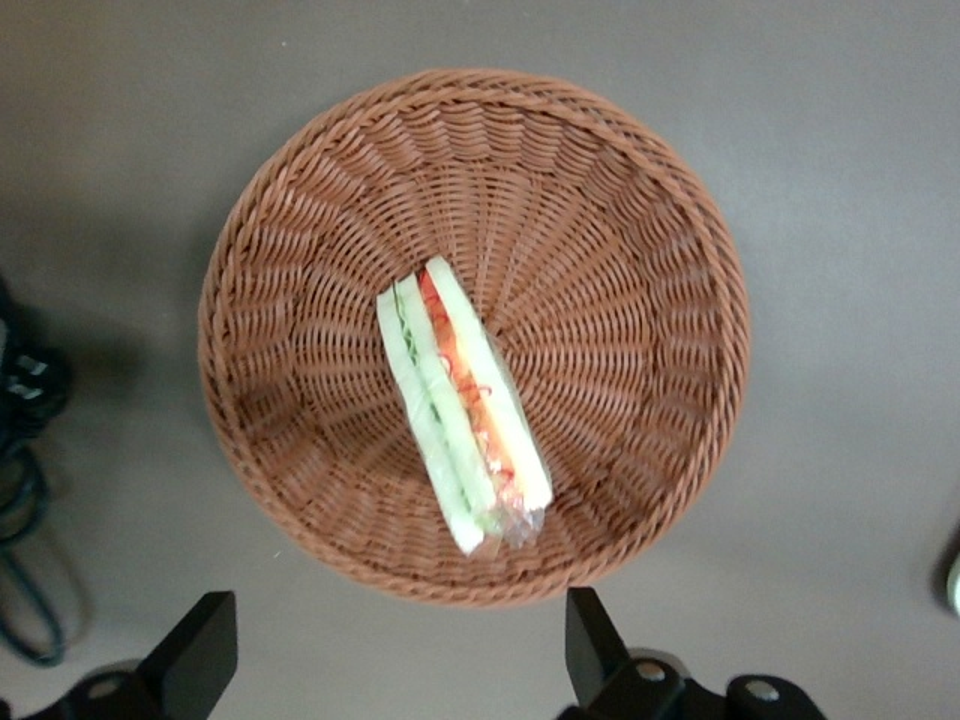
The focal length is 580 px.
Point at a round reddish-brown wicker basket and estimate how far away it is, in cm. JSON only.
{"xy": [630, 225], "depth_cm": 32.8}
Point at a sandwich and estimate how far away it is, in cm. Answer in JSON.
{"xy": [458, 407], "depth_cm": 27.6}
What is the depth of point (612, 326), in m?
0.346
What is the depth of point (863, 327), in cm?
36.5
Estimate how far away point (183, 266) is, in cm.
34.8
